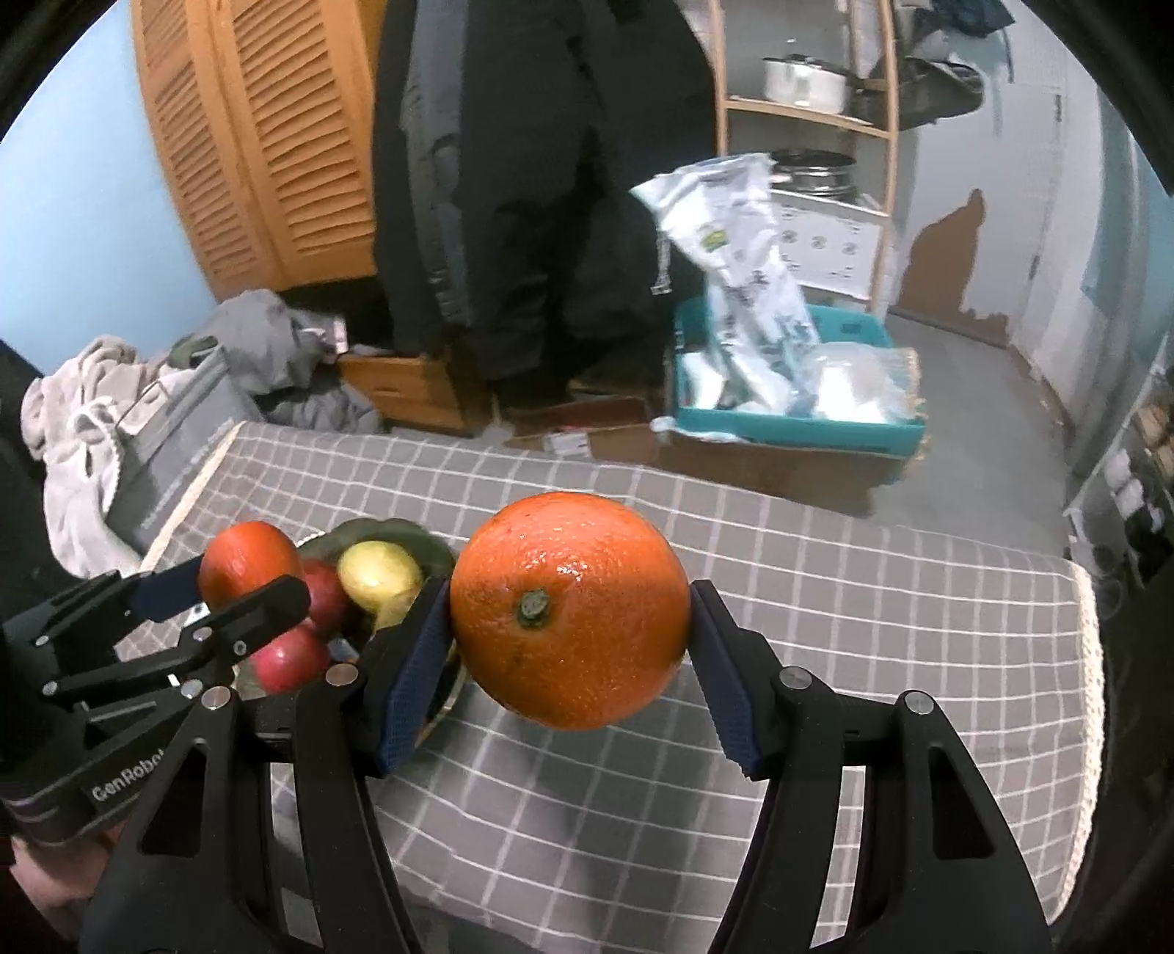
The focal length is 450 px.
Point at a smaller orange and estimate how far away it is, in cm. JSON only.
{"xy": [250, 555], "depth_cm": 13.1}
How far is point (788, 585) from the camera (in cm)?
34.5
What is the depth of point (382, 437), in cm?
50.6
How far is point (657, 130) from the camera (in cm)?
46.6
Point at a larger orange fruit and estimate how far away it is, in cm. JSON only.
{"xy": [569, 594], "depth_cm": 9.3}
